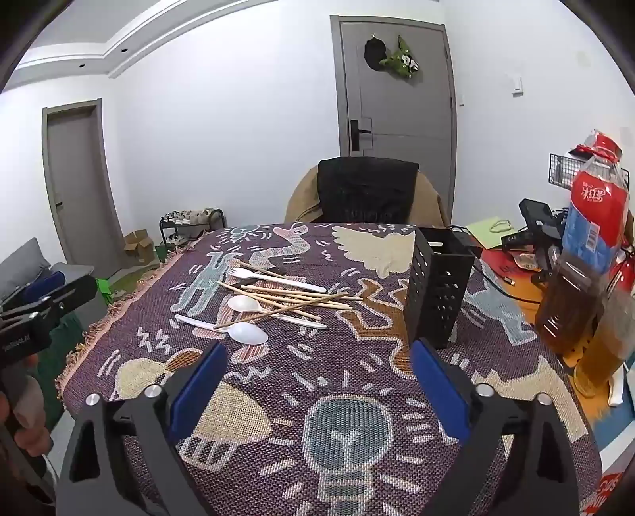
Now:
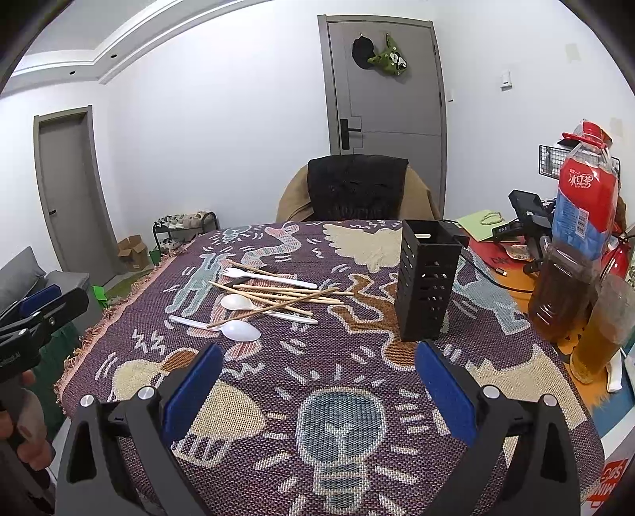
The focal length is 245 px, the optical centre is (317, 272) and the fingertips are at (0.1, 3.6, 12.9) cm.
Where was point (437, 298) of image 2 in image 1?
[448, 308]
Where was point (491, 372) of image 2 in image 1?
[497, 382]
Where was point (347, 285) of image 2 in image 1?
[356, 290]
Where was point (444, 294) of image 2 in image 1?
[455, 304]
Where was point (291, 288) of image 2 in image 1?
[300, 291]
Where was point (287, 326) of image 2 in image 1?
[295, 331]
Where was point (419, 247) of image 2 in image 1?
[433, 256]
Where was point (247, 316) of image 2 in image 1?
[254, 318]
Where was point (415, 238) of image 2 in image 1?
[429, 247]
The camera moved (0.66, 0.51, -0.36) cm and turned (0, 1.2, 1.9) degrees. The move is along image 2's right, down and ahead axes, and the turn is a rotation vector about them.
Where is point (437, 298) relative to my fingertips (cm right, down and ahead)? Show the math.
Match in image 1: (448, 308)
Lens distortion: too large to triangulate
Depth by eye ≈ 23.0 cm
Right of the camera ≈ 12.5 cm
Down from the camera ≈ 2.7 cm
Offset = (right, down, depth) − fingertips = (12.5, 2.7, 23.0) − (0.1, 3.6, 12.9) = (12.4, -0.9, 10.1) cm
Between the fingers? no
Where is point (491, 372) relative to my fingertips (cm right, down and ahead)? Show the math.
Match in image 1: (497, 382)
Lens distortion: too large to triangulate
Depth by eye ≈ 19.7 cm
Right of the camera ≈ 18.9 cm
Down from the camera ≈ 10.8 cm
Offset = (right, down, depth) − fingertips = (18.9, 10.8, 19.7) − (0.1, 3.6, 12.9) = (18.8, 7.2, 6.8) cm
Between the fingers? no
